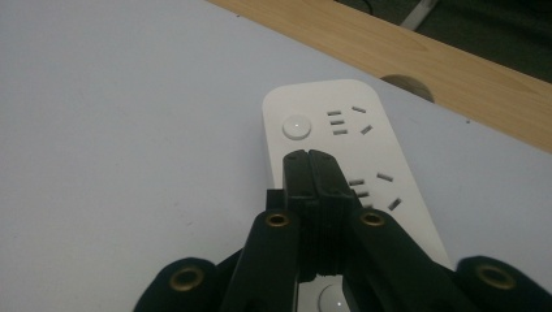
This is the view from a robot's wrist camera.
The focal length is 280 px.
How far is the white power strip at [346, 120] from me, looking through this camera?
15.2 centimeters
